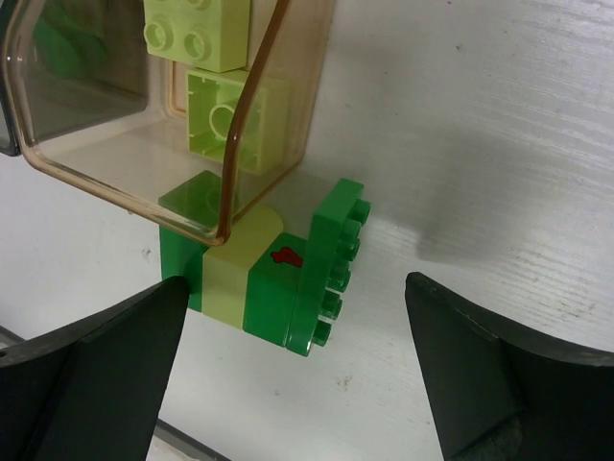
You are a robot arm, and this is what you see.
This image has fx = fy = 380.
How long would the green brick @ (273, 278) be if I held it up to a ruler?
around 4.2 centimetres

Please determine how far apart the green brick @ (273, 278) and the pale yellow-green brick @ (228, 263) are.
around 1.7 centimetres

Compute the depth of the green brick @ (273, 278) in camera coordinates.
around 13.3 centimetres

How far back from the lens is the pale yellow-green brick @ (228, 263)?
around 13.5 centimetres

